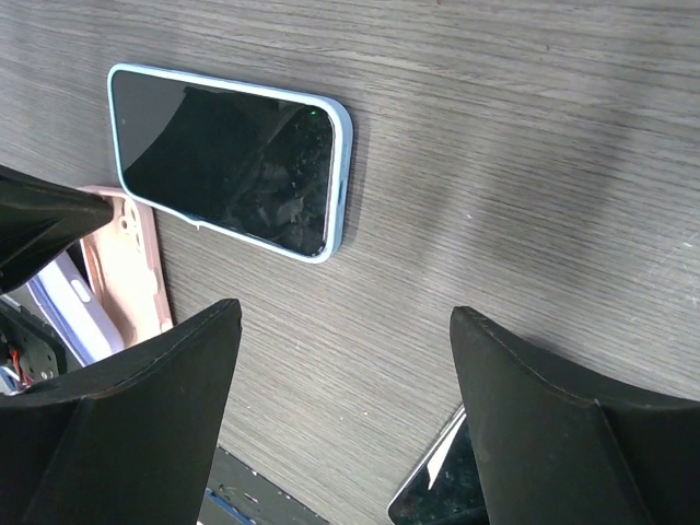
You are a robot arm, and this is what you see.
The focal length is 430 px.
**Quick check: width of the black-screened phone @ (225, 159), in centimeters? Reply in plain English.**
The black-screened phone @ (225, 159) is approximately 7.7 cm in width.

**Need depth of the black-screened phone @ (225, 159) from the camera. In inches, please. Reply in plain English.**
The estimated depth of the black-screened phone @ (225, 159) from the camera is 8.3 in.

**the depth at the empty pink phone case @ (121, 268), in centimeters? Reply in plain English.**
The distance between the lens and the empty pink phone case @ (121, 268) is 30.5 cm.

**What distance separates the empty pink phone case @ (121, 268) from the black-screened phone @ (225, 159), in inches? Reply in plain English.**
As the crow flies, the empty pink phone case @ (121, 268) to the black-screened phone @ (225, 159) is 5.9 in.

